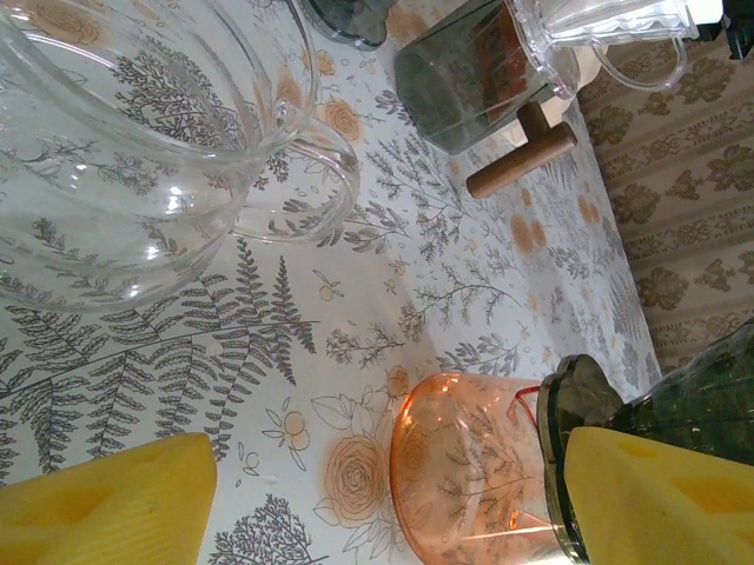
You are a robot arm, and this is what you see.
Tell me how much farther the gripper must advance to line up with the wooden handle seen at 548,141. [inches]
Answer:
9.8in or so.
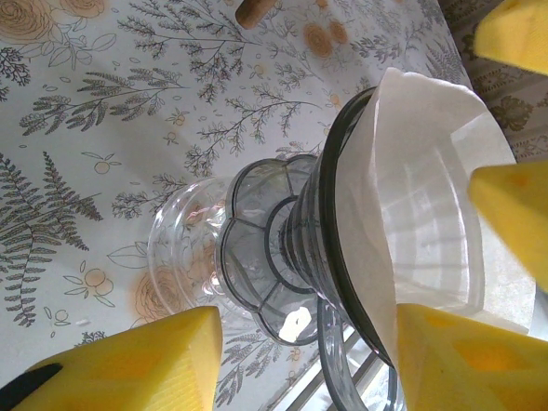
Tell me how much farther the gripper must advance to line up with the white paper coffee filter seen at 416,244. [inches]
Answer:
2.8in or so.
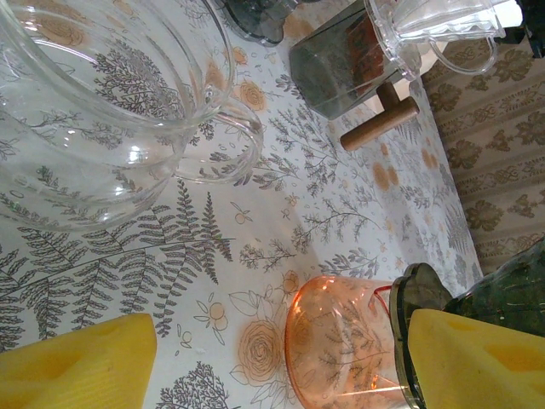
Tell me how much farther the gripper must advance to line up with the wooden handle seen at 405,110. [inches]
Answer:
9.7in or so.
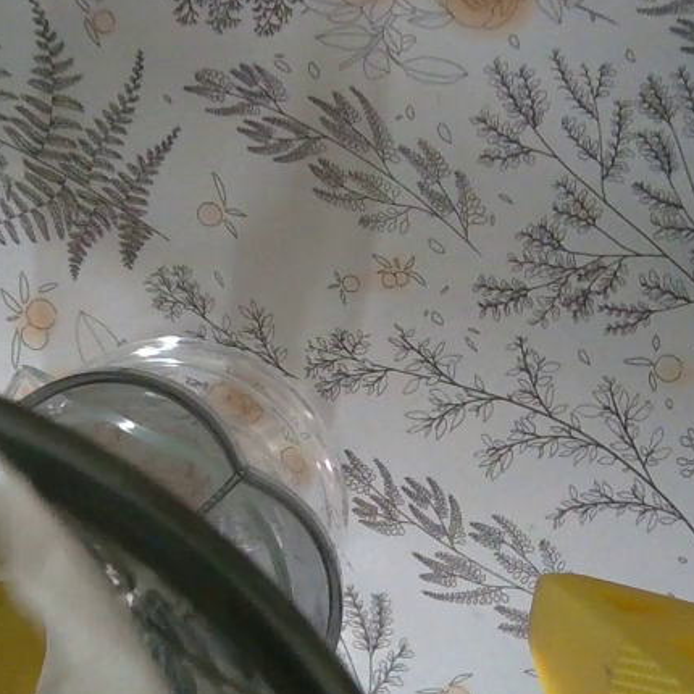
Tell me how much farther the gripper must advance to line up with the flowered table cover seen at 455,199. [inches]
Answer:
5.6in or so.
